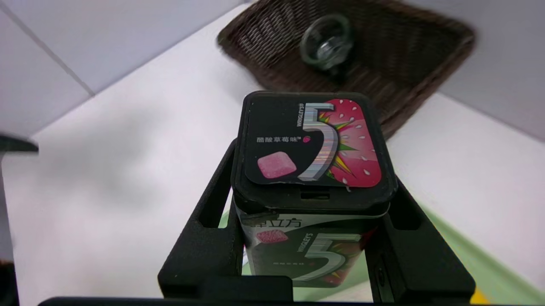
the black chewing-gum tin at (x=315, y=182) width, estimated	4.8 centimeters.
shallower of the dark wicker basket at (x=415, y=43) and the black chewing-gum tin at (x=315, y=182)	The black chewing-gum tin.
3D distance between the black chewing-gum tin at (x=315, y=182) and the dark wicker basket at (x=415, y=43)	34.7 centimeters.
